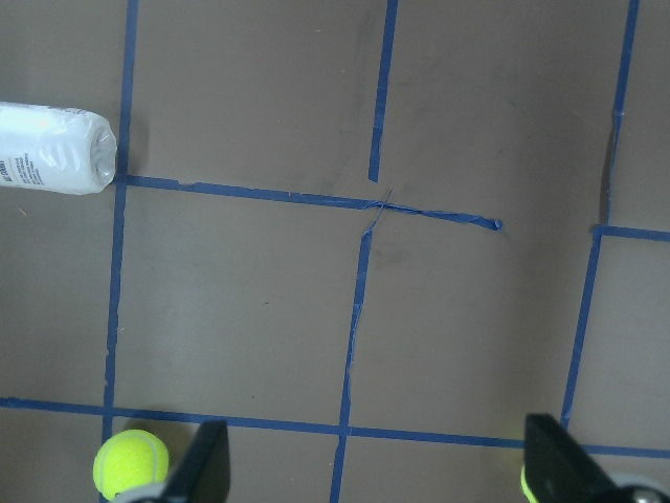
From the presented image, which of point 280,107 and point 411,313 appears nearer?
point 280,107

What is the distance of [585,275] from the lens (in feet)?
1.651

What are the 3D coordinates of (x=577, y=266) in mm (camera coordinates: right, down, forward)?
(249, 14, 502)

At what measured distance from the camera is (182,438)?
50.8 cm

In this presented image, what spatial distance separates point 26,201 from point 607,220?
0.579 meters

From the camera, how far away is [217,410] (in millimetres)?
506

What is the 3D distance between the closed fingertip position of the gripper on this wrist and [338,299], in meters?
0.336

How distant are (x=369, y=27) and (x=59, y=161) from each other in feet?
0.987

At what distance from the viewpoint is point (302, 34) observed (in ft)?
1.510

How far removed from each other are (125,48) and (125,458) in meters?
0.385

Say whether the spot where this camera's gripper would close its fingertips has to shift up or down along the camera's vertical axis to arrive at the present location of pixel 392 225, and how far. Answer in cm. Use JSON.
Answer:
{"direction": "up", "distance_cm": 8.5}

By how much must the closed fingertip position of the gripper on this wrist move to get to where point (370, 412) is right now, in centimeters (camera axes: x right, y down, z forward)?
(2.4, 11.0, 35.3)

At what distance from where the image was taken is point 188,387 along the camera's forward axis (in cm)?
50.1

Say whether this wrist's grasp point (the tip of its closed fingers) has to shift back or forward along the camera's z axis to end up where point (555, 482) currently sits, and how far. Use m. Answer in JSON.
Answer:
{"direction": "back", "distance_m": 0.036}

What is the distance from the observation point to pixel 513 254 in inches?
19.57

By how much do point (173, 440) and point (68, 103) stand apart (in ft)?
1.154

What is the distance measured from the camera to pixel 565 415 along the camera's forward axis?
0.523m

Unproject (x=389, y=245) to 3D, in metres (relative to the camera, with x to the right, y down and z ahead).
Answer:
(0.054, -0.008, 0.491)

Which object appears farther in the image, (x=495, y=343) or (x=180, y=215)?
(x=495, y=343)

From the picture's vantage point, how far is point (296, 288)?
1.615 ft

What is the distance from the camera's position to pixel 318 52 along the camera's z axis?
463 mm

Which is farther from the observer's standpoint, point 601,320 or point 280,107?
point 601,320

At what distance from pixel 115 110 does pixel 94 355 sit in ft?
0.802

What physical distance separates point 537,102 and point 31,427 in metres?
0.609

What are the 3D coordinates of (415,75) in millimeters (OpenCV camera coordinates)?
(76, -171, 470)
